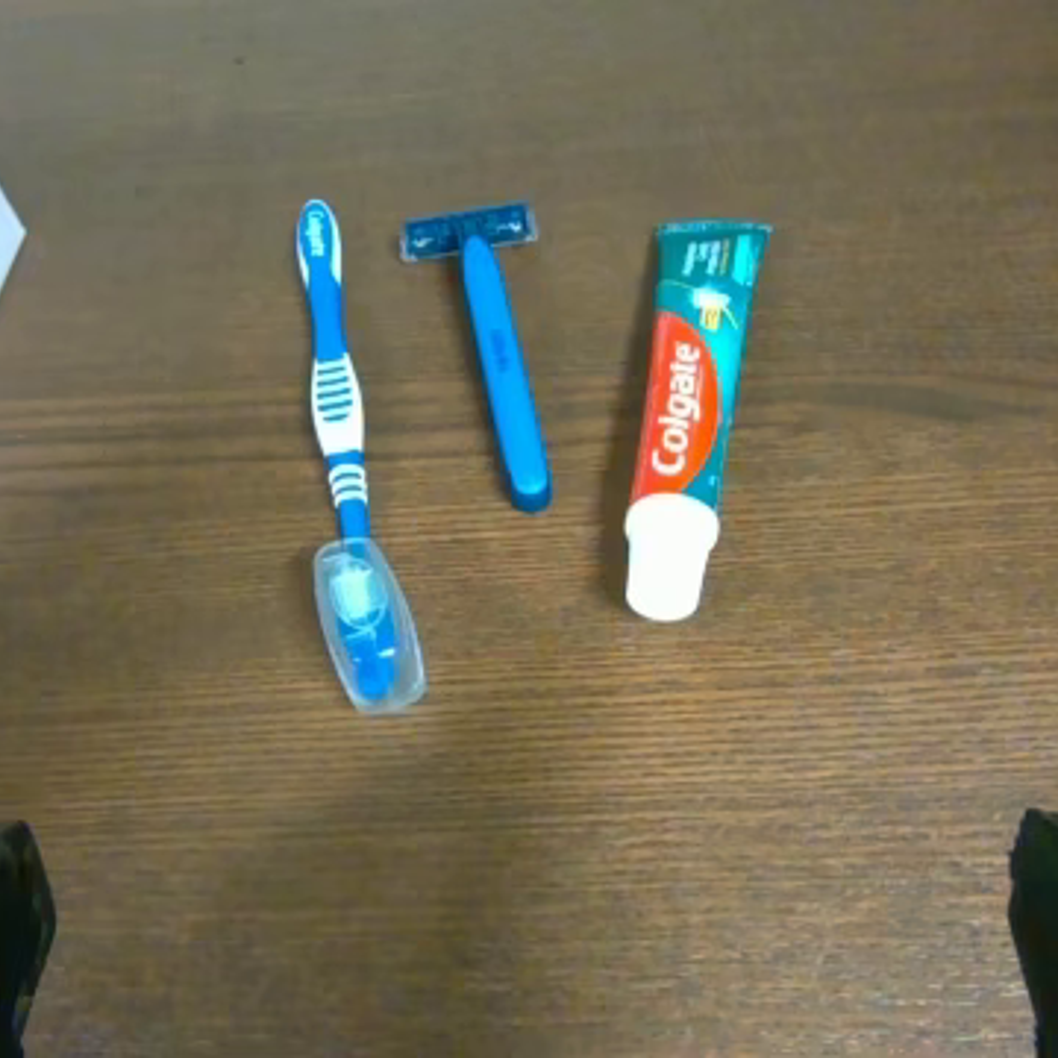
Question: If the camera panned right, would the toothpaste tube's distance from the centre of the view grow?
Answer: no

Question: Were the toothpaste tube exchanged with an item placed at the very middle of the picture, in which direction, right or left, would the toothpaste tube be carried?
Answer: left

